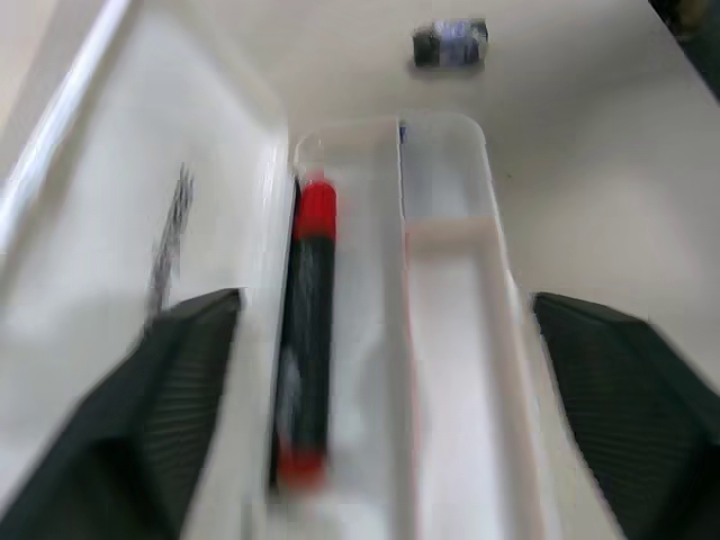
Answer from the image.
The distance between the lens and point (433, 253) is 7.0 inches.
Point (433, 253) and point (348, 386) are 2.4 inches apart.
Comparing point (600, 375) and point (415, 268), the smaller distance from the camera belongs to point (600, 375).
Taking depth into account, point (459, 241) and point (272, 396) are 3.6 inches apart.
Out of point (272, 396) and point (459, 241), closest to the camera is point (272, 396).
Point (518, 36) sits 9.4 inches from the camera.
